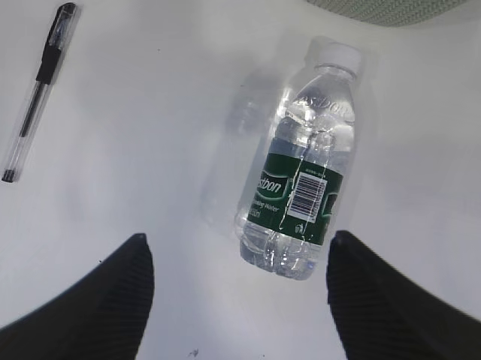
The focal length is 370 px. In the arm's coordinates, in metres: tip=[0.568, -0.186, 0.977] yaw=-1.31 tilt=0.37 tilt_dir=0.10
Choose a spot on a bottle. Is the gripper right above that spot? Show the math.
Bottle: at (281, 234)
Going straight down, the gripper lands at: (219, 182)
Gap right in the image ≈ 0.041 m
Gap up in the image ≈ -0.030 m
Image right, in the arm's axes = (cos(yaw), sin(yaw)) = (cos(-1.31), sin(-1.31)) = (0.258, -0.966)
Image up, in the arm's axes = (-sin(yaw), cos(yaw)) = (0.966, 0.258)
Move = gap right × image right + gap up × image up = 0.041 × (0.258, -0.966) + (-0.030) × (0.966, 0.258) = (-0.018, -0.047) m
Target = tip + move = (0.568, -0.186) + (-0.018, -0.047) = (0.550, -0.233) m
Distance to move = √((-0.018)² + (-0.047)²) = 0.050 m
Lined up (within 0.02 m)? 0.050 ≥ 0.02, so no
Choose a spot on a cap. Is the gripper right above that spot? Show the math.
Cap: at (346, 56)
Going straight down, the gripper lands at: (219, 182)
Gap right in the image ≈ 0.094 m
Gap up in the image ≈ 0.097 m
Image right, in the arm's axes = (cos(yaw), sin(yaw)) = (cos(-1.31), sin(-1.31)) = (0.258, -0.966)
Image up, in the arm's axes = (-sin(yaw), cos(yaw)) = (0.966, 0.258)
Move = gap right × image right + gap up × image up = 0.094 × (0.258, -0.966) + 0.097 × (0.966, 0.258) = (0.118, -0.066) m
Target = tip + move = (0.568, -0.186) + (0.118, -0.066) = (0.686, -0.252) m
Distance to move = √(0.118² + (-0.066)²) = 0.135 m
Lined up (within 0.02 m)? 0.135 ≥ 0.02, so no
